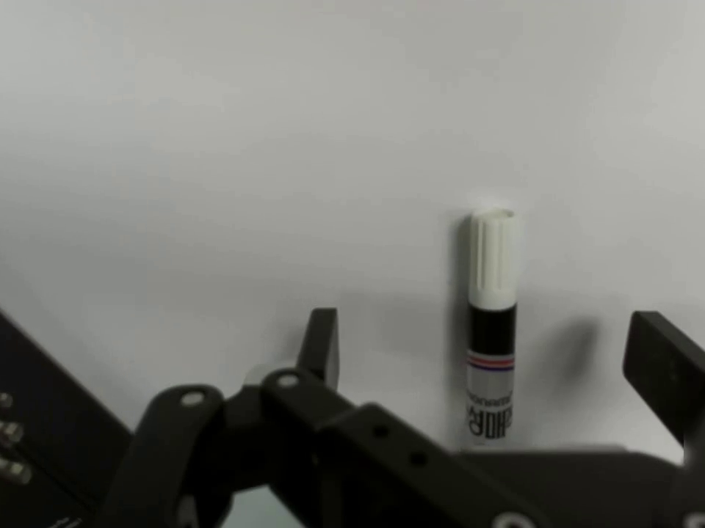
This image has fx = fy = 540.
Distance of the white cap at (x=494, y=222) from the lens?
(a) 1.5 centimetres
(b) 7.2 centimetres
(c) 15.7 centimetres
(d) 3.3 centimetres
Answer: c
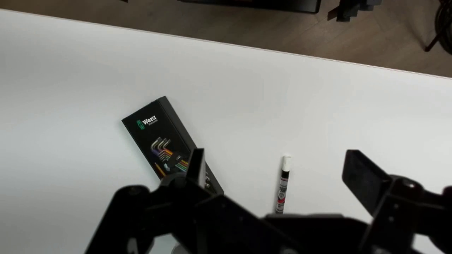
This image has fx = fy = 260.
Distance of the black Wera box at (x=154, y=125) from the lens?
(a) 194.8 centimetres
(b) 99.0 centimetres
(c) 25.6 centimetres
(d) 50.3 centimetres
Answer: d
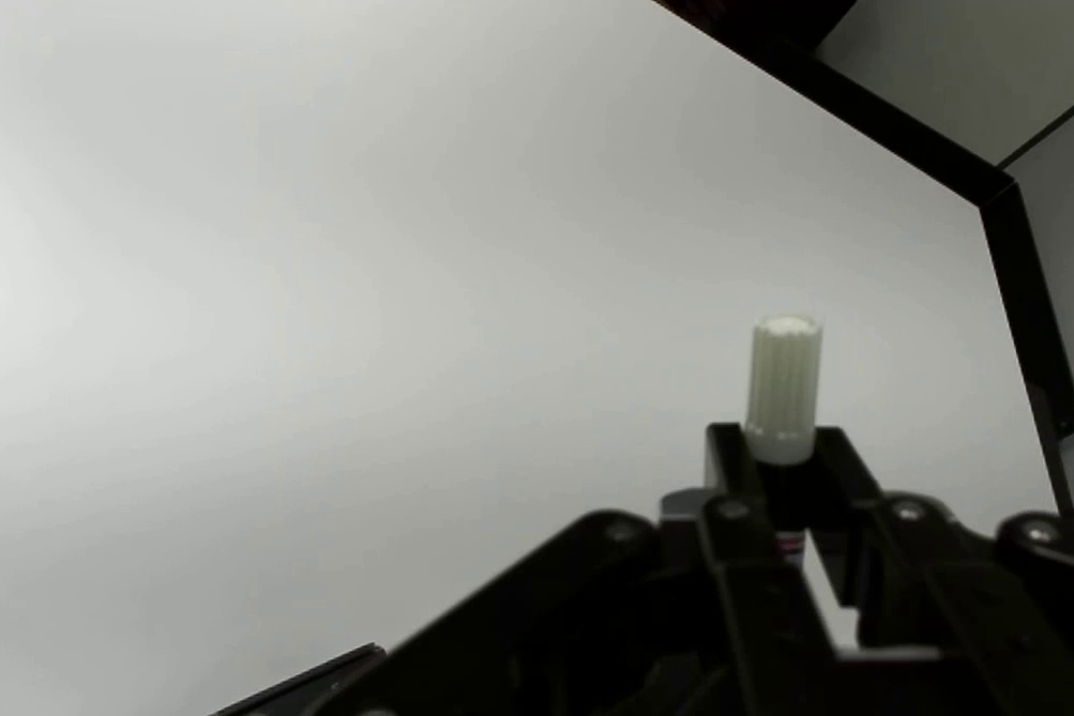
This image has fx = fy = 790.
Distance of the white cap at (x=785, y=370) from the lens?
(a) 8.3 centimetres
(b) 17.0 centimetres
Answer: b
